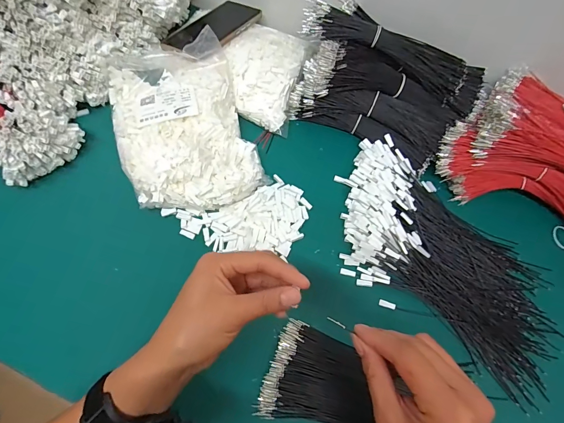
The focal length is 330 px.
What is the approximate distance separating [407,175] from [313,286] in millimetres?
208

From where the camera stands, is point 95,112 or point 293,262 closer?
point 293,262

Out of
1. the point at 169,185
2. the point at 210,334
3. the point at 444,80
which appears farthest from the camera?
the point at 444,80

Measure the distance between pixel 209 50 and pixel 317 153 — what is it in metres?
0.212

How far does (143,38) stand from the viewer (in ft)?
1.677

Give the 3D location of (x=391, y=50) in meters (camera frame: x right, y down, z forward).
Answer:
(0.153, -0.225, 0.465)

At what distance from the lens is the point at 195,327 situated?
0.251 meters

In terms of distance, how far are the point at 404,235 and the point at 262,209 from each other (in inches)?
7.24

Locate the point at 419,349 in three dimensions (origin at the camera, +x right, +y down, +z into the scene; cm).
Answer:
(9.6, 9.6, 23.1)

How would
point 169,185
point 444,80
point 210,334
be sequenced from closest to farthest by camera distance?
point 210,334
point 169,185
point 444,80

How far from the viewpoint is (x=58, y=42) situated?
1.436ft

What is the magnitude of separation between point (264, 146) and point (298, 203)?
0.108m

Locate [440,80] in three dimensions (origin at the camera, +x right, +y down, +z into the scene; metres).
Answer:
(0.220, -0.182, 0.463)

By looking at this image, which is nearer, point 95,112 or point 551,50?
point 551,50

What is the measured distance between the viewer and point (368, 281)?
1.381ft

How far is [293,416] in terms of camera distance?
0.356 metres

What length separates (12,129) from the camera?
39.0 cm

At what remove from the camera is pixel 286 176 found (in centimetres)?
48.2

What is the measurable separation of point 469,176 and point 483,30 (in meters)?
0.209

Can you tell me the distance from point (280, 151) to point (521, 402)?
431 mm

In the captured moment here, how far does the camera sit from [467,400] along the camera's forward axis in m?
0.202

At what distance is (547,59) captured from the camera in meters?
0.430
